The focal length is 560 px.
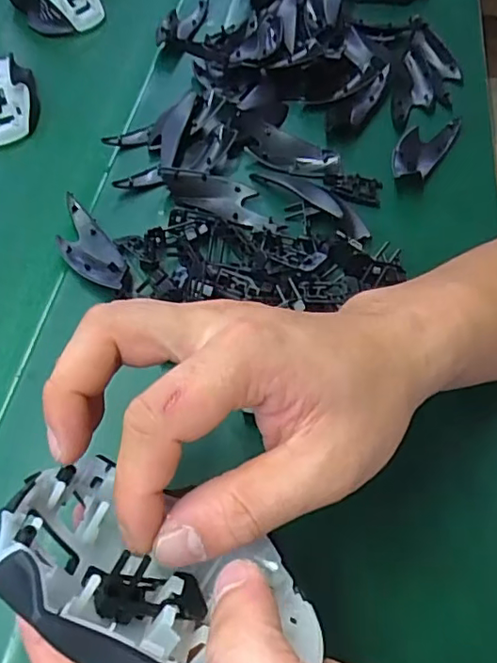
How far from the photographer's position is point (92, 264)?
37.9 centimetres

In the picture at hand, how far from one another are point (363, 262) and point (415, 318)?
0.13m

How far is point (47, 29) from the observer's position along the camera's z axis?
52.6cm

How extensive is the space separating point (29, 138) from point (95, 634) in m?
0.40

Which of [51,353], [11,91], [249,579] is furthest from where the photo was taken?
[11,91]

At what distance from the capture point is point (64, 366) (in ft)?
0.66

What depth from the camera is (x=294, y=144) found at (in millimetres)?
444

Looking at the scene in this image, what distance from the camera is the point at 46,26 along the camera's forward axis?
52.6cm

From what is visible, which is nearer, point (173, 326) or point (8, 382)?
point (173, 326)

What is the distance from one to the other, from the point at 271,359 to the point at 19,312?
9.44 inches

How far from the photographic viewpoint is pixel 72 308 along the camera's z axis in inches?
14.20

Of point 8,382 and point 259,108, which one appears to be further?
point 259,108

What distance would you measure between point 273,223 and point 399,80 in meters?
0.20

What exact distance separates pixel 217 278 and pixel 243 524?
20.4 cm

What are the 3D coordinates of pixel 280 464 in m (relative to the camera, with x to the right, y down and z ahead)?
(0.011, 0.047, 0.203)

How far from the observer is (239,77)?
46.6 centimetres

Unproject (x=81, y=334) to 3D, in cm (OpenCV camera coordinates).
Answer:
(-6.1, 0.1, 20.3)

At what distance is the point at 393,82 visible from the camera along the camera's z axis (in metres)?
0.49

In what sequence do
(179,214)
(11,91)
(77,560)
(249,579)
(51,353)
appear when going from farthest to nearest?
(11,91) → (179,214) → (51,353) → (77,560) → (249,579)

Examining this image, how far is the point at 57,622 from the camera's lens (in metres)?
0.16

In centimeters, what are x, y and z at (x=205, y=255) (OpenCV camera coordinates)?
(-3.0, -5.3, 39.2)

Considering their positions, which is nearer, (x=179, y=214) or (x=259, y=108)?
(x=179, y=214)

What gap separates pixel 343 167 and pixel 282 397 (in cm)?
27.9
